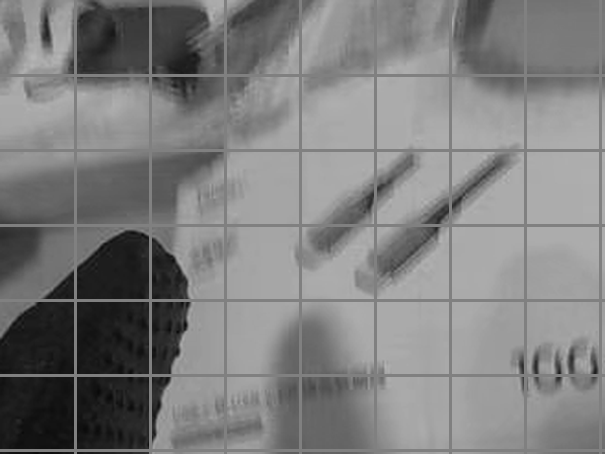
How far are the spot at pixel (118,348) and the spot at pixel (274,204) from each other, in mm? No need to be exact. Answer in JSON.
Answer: {"estimate_mm": 89}
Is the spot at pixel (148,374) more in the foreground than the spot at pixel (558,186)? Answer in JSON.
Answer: {"estimate": true}
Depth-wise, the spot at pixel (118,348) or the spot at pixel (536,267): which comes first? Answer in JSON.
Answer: {"estimate": "spot at pixel (118,348)"}
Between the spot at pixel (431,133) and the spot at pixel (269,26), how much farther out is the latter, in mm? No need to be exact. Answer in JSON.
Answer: {"estimate_mm": 64}
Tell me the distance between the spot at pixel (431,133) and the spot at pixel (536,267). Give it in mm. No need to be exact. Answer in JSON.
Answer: {"estimate_mm": 39}
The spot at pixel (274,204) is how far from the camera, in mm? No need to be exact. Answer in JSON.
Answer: {"estimate_mm": 166}
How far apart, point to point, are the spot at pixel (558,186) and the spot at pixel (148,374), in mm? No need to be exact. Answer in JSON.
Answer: {"estimate_mm": 84}
